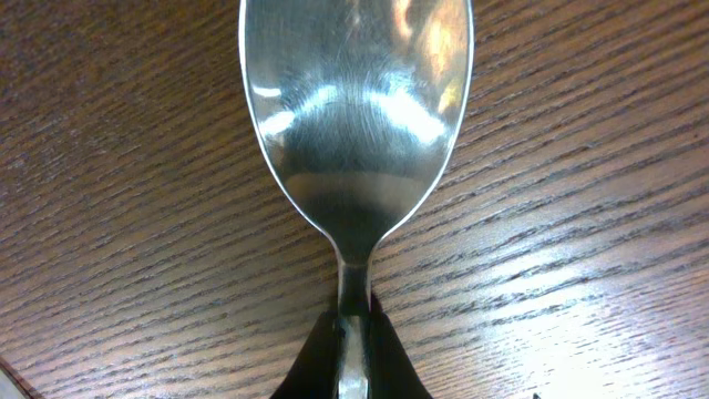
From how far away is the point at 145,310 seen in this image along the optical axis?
98mm

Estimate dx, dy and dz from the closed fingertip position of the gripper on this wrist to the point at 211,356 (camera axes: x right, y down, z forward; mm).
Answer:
(-40, 10, 7)

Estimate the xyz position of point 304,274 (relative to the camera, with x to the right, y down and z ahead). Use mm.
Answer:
(-12, 20, 93)

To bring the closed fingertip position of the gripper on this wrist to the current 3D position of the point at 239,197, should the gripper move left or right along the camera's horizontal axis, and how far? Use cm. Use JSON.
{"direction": "left", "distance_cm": 2.7}

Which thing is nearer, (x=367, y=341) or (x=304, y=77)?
(x=304, y=77)

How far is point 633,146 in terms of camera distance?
0.080 meters

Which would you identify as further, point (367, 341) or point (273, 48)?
point (367, 341)

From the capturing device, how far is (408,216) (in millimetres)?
82

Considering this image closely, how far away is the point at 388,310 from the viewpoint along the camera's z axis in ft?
0.311

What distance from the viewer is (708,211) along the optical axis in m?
0.083

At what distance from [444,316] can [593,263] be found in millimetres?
39

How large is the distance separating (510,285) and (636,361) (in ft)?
0.143

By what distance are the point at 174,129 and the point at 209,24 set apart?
0.080ft

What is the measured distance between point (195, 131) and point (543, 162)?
0.080m

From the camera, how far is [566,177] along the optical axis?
0.083 meters

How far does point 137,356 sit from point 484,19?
0.411 feet

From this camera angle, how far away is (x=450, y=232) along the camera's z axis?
0.087m

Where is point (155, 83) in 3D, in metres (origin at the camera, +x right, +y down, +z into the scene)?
(-0.044, -0.026, 0.080)

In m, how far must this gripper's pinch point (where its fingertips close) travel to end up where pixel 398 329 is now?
0.013

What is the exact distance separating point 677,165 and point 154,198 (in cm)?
12.3

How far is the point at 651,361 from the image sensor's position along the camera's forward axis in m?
0.096

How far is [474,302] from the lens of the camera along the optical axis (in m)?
0.093

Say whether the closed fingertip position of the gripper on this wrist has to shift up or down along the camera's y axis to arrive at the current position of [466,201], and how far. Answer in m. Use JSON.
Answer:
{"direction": "up", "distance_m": 0.034}

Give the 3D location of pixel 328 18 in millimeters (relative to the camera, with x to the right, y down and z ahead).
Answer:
(-4, -34, 68)
